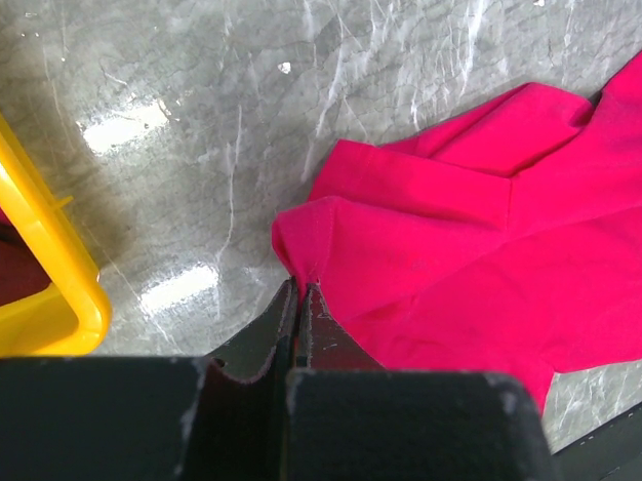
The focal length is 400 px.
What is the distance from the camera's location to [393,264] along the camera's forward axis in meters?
0.260

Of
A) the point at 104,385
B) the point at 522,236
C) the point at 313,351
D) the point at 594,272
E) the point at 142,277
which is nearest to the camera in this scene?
the point at 104,385

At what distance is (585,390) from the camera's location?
1.285 feet

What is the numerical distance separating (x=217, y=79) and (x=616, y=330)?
0.404 meters

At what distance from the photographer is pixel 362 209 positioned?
24.5cm

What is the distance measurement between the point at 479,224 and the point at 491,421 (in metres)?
0.276

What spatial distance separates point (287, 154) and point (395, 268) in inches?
3.91

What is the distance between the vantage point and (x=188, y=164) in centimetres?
22.9

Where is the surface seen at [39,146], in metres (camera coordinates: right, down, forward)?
(-0.146, -0.049, 0.205)

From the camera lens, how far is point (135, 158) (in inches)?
8.67

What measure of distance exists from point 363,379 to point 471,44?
279 millimetres

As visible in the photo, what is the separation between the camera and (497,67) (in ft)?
0.876

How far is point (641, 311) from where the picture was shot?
0.372 meters

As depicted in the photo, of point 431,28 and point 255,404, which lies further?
point 431,28

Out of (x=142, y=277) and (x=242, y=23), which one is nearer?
(x=242, y=23)

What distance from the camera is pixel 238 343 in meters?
0.089

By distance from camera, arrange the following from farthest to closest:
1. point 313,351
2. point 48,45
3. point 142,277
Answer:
point 142,277
point 48,45
point 313,351

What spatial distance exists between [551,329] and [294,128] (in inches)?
11.21

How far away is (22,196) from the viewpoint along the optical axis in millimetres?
157

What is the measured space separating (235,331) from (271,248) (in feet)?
0.202

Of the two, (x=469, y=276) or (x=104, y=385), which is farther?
(x=469, y=276)

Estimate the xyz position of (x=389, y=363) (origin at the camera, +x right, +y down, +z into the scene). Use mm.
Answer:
(53, 96, 312)

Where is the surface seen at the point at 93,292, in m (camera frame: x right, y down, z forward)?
(-0.101, 0.023, 0.176)
